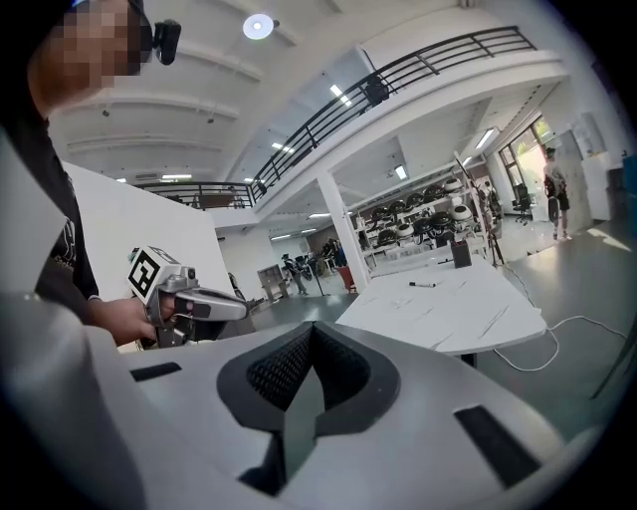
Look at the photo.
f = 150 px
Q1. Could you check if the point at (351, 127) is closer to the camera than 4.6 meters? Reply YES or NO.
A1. YES.

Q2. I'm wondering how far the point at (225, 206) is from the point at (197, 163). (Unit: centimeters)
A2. 326.3 centimeters.

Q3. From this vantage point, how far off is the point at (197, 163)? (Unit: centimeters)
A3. 475.5 centimeters.

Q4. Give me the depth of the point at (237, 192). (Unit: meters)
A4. 4.210 meters.

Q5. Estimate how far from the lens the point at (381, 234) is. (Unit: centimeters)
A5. 253.7 centimeters.

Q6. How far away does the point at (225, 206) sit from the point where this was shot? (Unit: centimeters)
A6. 402.2 centimeters.

